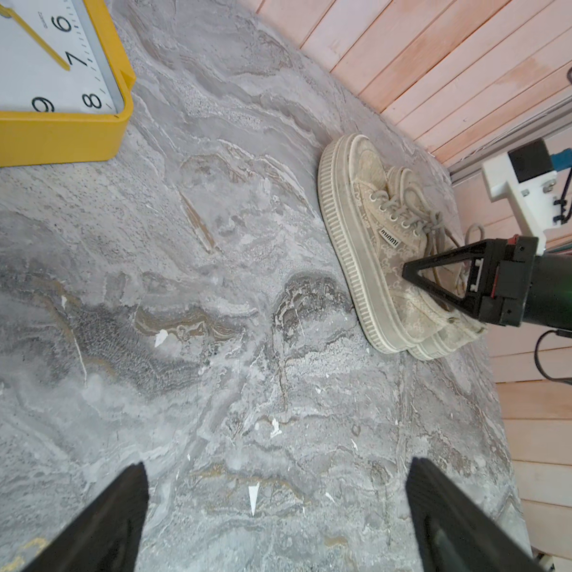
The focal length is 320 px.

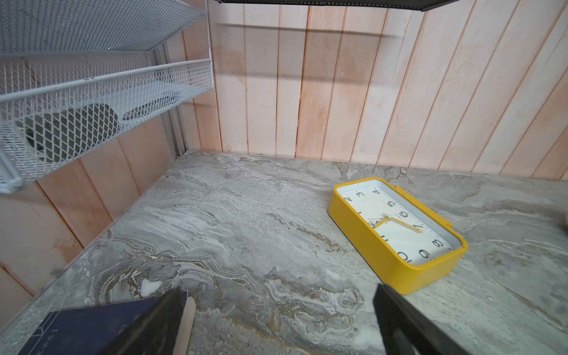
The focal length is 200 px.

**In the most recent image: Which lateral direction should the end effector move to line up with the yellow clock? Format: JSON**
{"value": "right"}

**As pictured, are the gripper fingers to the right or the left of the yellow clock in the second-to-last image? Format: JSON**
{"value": "right"}

